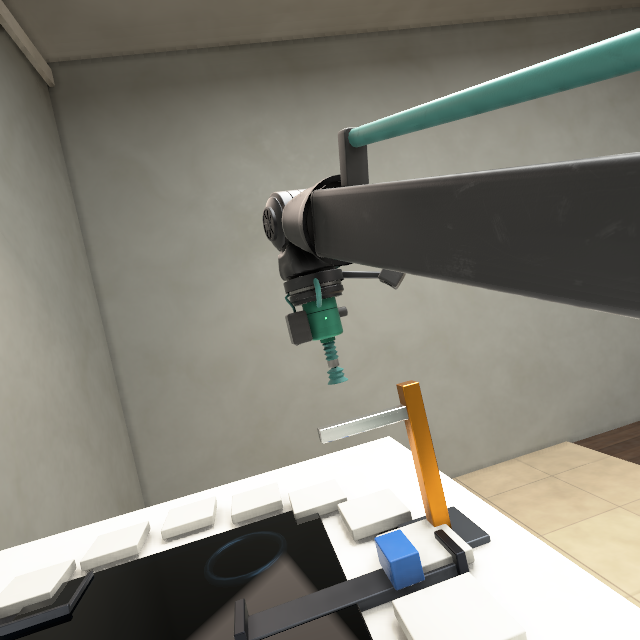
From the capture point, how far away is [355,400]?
2.61 metres

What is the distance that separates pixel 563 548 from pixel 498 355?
126.1 centimetres

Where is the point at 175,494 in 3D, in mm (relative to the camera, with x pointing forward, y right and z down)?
(2392, -836, 1010)

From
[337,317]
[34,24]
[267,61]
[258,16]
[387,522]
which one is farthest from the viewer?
[267,61]

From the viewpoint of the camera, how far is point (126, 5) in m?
2.09

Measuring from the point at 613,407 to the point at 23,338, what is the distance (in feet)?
11.60

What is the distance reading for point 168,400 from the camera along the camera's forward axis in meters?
2.40

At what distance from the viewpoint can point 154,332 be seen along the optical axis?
7.880ft

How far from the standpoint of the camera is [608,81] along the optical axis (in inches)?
120.19

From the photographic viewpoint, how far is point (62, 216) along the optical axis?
2.11 metres

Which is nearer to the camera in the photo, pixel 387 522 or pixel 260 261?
pixel 387 522

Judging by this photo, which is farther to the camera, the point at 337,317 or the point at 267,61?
the point at 267,61

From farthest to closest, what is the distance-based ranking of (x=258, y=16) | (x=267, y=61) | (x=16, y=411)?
(x=267, y=61)
(x=258, y=16)
(x=16, y=411)

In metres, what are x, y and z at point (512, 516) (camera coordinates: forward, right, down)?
(2.137, 0.995, 1.016)

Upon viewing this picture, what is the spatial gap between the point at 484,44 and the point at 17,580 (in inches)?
141.69

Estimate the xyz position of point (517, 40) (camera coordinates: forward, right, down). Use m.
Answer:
(2.921, 1.396, -1.975)

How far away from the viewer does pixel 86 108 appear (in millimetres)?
2376

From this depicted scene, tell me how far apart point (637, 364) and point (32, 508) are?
3.65 metres

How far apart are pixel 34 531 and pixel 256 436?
4.312 feet

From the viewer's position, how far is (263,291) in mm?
2527

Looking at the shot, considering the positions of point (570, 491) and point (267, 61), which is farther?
point (267, 61)

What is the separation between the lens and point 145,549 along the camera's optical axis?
70.6cm

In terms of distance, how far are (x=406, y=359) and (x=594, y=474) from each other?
4.032 ft
